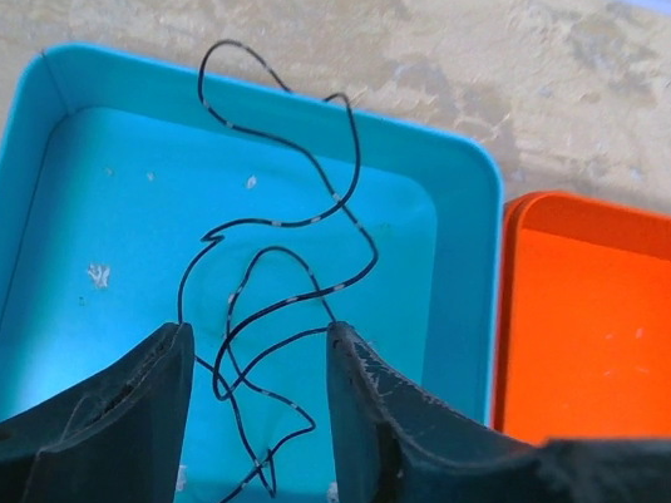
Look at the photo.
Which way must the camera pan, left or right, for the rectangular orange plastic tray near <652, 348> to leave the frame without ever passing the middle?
left
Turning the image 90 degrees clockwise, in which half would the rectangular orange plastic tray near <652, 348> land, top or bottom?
bottom
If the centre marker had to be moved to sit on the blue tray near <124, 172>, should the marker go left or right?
left
